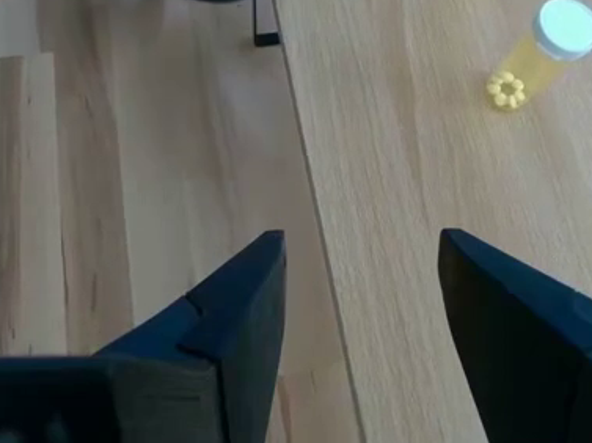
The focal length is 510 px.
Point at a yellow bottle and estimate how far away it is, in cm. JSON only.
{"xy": [566, 35], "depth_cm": 20.6}
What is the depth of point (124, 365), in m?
0.037
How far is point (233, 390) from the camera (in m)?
0.064
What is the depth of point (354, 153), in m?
0.245
